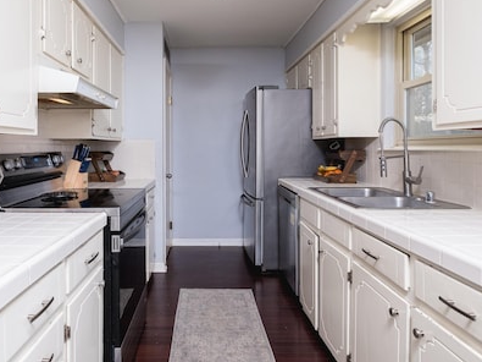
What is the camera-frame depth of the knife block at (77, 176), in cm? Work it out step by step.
Edges: (72, 158), (72, 189)
Physical size parallel to the image plane ≈ 22.0 cm
Apparent size = 189 − 158 = 31 px
Focal length ≈ 400 px
Depth = focal length × physical size / apparent size = 400 × 22.0 / 31 = 283.9 cm
